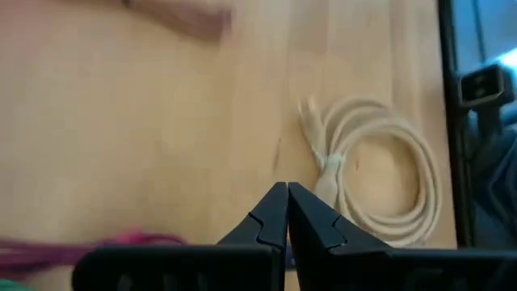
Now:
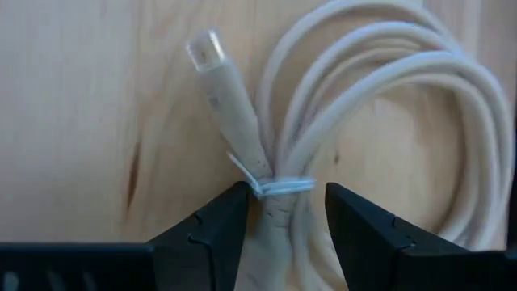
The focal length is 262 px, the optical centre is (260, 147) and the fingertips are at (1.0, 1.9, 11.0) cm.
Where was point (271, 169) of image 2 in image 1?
[327, 153]
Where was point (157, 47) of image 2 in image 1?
[288, 102]
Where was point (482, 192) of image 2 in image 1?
[427, 194]
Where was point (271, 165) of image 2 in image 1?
[328, 152]
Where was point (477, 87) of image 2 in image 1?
[414, 139]
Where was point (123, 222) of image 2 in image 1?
[272, 173]
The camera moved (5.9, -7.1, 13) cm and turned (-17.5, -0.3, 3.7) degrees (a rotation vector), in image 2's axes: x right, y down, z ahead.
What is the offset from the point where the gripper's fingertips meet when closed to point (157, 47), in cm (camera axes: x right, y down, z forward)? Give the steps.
Match in image 1: (288, 102)
Lens distortion: small
Without the rotation = (288, 102) rotated by (17.5, 0.3, -3.7) degrees = (286, 10)
Parallax in x = 286 − 157 = 129 px
Pixels from centre = 286 − 260 = 26 px
Depth = (focal length × move right − pixels from centre × move ahead) ÷ parallax = (262 × 5.9 − 26 × 13) ÷ 129 = (1545.8 − 338) ÷ 129 = 1207.8 ÷ 129 = 9.4 cm
Right of the camera = (x − centre x) × depth ÷ focal length = (157 − 260) × 9.4 ÷ 262 = -3.7 cm
Down from the camera = (y − centre y) × depth ÷ focal length = (47 − 147) × 9.4 ÷ 262 = -3.6 cm
Offset = (right, down, depth) − fingertips = (-3.7, -3.6, 9.4) − (1.0, 1.9, 11.0) = (-4.7, -5.5, -1.6) cm
If I closed now, would that point be between the fingertips? no
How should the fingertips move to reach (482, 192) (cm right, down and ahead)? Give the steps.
Match in image 1: (427, 194)
Lens distortion: small
Without the rotation = (427, 194) rotated by (17.5, 0.3, -3.7) degrees = (429, 102)
Parallax in y = 102 − 192 = -90 px
Pixels from centre = 102 − 147 = -45 px
Depth = (focal length × move down − pixels from centre × move ahead) ÷ parallax = (262 × (-7.1) − (-45) × 13) ÷ (-90) = (-1860.2 − (-585)) ÷ (-90) = -1275.2 ÷ (-90) = 14.2 cm
Right of the camera ≈ 12.2 cm
Down from the camera ≈ 2.5 cm
Offset = (right, down, depth) − fingertips = (12.2, 2.5, 14.2) − (1.0, 1.9, 11.0) = (11.2, 0.6, 3.2) cm
If I closed now, would that point be between the fingertips? no
